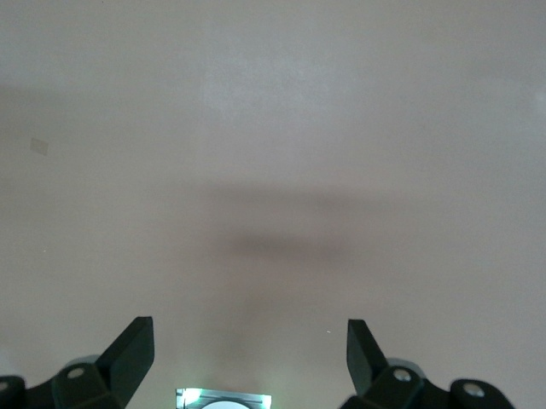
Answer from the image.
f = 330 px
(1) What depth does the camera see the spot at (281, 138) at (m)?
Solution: About 0.563 m from the camera.
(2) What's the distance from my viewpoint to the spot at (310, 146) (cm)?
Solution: About 56.6 cm from the camera.
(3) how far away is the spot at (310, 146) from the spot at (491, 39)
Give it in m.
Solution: That's roughly 0.335 m.
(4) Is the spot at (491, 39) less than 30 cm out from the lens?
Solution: No
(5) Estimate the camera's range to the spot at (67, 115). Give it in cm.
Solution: 55.9 cm from the camera.
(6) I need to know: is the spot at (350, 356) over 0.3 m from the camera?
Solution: No
